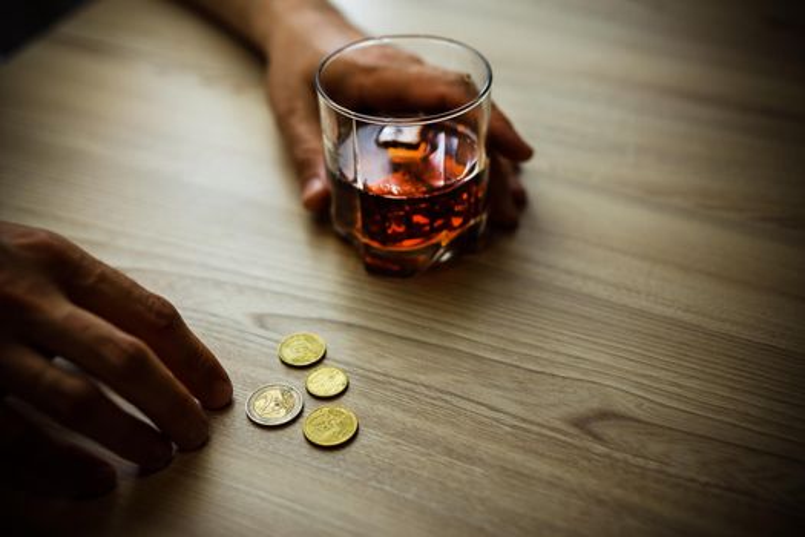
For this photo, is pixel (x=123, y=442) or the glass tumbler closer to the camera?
pixel (x=123, y=442)
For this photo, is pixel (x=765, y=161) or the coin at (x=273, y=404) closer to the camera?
the coin at (x=273, y=404)
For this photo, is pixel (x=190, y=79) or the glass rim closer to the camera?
the glass rim
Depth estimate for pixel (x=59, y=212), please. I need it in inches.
22.9 inches
